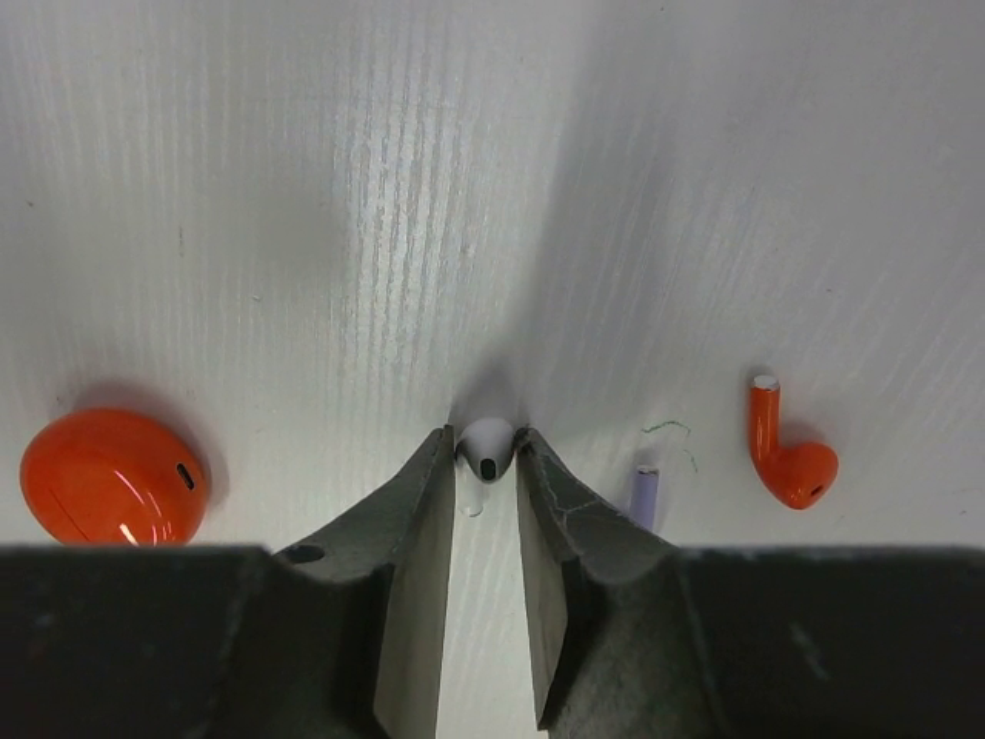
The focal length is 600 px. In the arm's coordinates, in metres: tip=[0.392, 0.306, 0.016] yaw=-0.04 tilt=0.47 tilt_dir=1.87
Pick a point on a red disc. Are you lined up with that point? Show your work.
Red disc: pixel (108, 476)
Where the gripper would land: (485, 439)
Offset right in the picture ≈ -0.098 m
Offset up in the picture ≈ -0.014 m
Picture right, in the arm's axes = (cos(yaw), sin(yaw)) = (cos(-0.04), sin(-0.04)) = (0.999, -0.040)
Picture up, in the arm's axes = (-sin(yaw), cos(yaw)) = (0.040, 0.999)
Move = offset right × picture right + offset up × picture up = -0.098 × (0.999, -0.040) + (-0.014) × (0.040, 0.999) = (-0.098, -0.010) m
Target = tip + move = (0.392, 0.306) + (-0.098, -0.010) = (0.294, 0.296) m
Distance to move = √((-0.098)² + (-0.010)²) = 0.099 m
Lined up (within 0.02 m)? 0.099 ≥ 0.02, so no
